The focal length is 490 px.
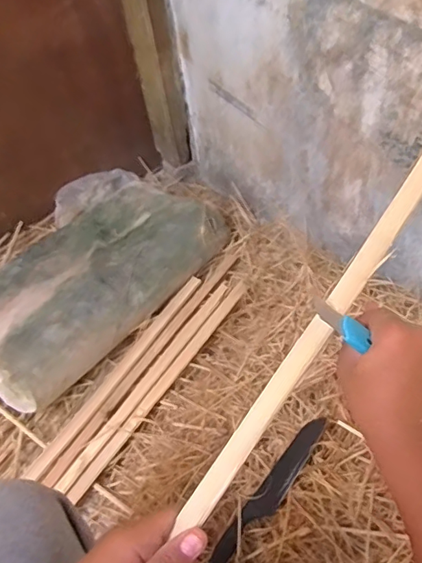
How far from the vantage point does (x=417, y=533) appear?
11.86 inches

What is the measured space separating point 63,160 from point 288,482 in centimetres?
96.7

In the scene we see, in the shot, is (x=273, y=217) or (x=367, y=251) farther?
(x=273, y=217)

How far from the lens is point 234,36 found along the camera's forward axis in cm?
99.6

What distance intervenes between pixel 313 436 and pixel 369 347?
0.489 meters

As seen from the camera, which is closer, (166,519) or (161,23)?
(166,519)

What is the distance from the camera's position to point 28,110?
1.219 metres

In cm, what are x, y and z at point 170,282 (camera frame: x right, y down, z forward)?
(-8.3, 0.9, 110.2)

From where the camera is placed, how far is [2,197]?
1.294 meters

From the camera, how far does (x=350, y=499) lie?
0.706 m

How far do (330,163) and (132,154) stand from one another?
2.085 feet

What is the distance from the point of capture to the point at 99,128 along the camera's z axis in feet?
4.327

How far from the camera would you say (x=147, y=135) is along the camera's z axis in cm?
138.5

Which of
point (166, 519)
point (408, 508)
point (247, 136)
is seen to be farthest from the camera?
point (247, 136)

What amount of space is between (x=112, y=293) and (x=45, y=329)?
0.144 metres

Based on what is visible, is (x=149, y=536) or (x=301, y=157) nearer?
(x=149, y=536)

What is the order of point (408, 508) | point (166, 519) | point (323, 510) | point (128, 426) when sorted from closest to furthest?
point (408, 508) → point (166, 519) → point (323, 510) → point (128, 426)

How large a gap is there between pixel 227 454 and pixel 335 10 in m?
0.669

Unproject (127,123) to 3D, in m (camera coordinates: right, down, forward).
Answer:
(-0.200, -0.383, 1.342)

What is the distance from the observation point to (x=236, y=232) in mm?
1192

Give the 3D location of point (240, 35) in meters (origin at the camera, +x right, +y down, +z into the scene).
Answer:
(0.061, -0.441, 0.980)

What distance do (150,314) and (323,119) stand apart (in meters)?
0.517

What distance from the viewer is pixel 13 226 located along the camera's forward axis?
1315 millimetres
